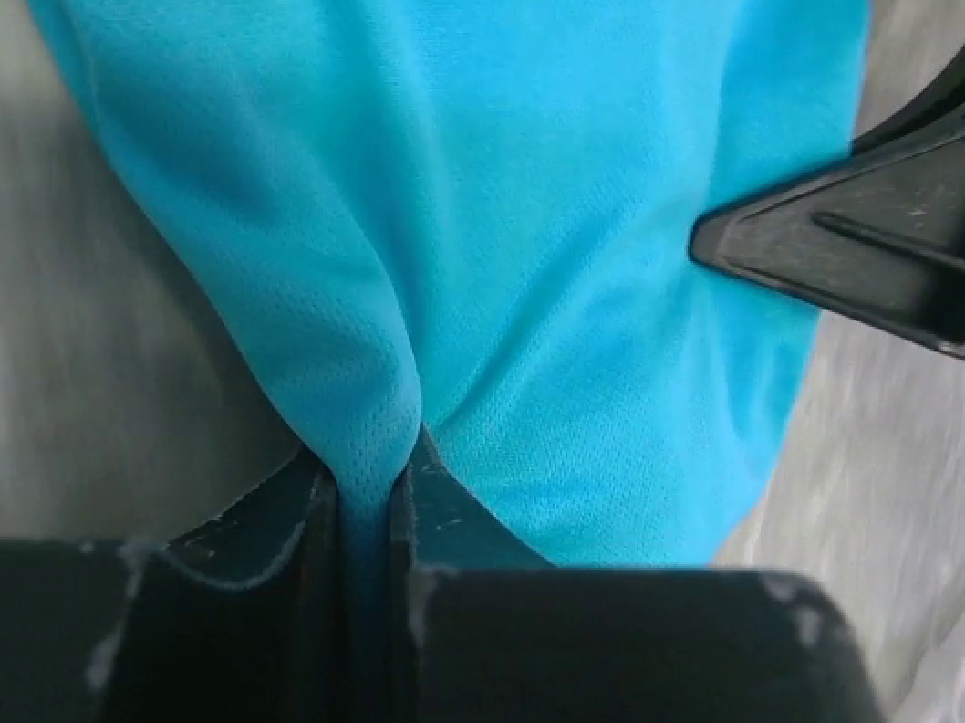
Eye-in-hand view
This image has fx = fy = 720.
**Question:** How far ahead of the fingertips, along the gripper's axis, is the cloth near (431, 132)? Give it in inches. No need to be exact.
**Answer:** The cloth near (431, 132) is 2 in ahead.

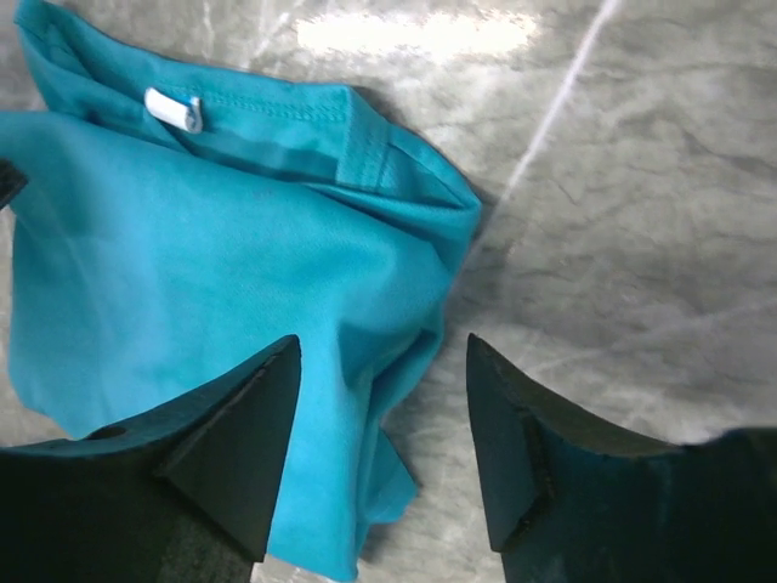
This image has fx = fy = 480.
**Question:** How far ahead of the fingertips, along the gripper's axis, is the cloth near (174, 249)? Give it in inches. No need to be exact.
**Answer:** The cloth near (174, 249) is 2 in ahead.

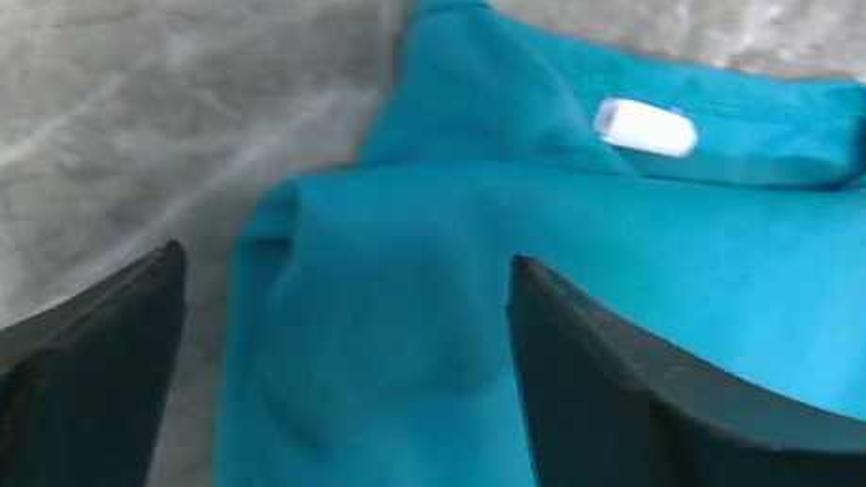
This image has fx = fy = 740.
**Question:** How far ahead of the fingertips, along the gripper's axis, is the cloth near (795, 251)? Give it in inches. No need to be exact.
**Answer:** The cloth near (795, 251) is 1 in ahead.

